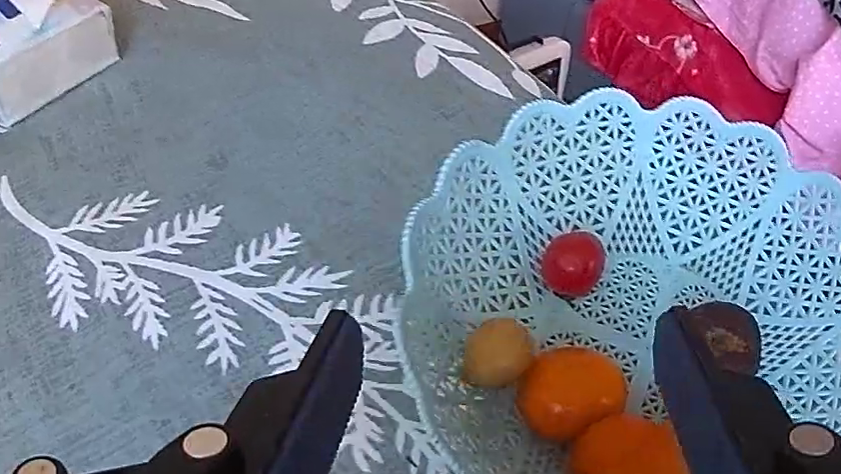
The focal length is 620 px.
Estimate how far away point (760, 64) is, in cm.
124.1
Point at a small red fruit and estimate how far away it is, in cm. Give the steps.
Pixel: (572, 262)
Endpoints: (572, 231), (572, 298)
Size in pixels = 298 − 231 = 67 px
Real size ≈ 2.9 cm
Depth = focal length × real size ÷ size in pixels = 620 × 2.9 ÷ 67 = 26.8 cm
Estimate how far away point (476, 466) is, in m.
0.176
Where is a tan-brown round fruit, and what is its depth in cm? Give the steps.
Pixel: (500, 348)
Endpoints: (464, 353), (533, 353)
Size in pixels = 533 − 464 = 69 px
Real size ≈ 2.6 cm
Depth = focal length × real size ÷ size in pixels = 620 × 2.6 ÷ 69 = 23.4 cm
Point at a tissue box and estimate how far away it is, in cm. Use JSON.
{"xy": [34, 45], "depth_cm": 26.6}
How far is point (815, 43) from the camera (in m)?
1.109
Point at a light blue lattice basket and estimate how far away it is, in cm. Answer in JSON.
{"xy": [700, 208], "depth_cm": 29.8}
